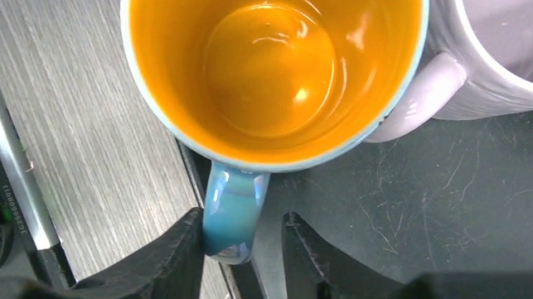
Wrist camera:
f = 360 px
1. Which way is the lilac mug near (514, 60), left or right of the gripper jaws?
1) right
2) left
1
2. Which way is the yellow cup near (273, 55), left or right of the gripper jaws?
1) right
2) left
1
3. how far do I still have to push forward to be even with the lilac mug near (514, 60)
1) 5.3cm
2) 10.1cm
2
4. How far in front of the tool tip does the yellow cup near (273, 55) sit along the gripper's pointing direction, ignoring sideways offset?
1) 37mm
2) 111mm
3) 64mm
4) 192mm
3
